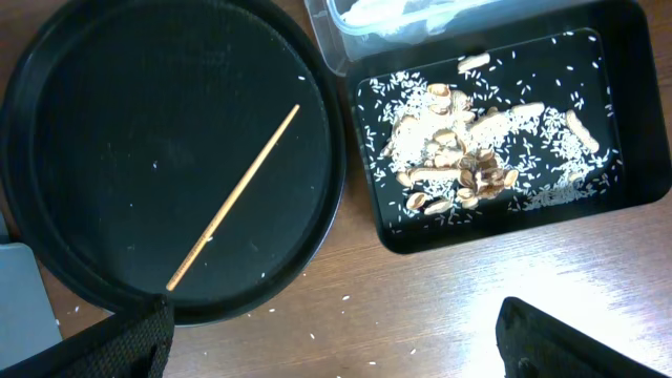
<question>How far does the arm still need to advance before the fingertips are even with the black tray located at (620,84)? Measure in centimetres. Digits only.</question>
<answer>27.4</answer>
<question>The black tray located at (620,84) - right of the hand or not? Yes or no?</question>
<answer>Yes</answer>
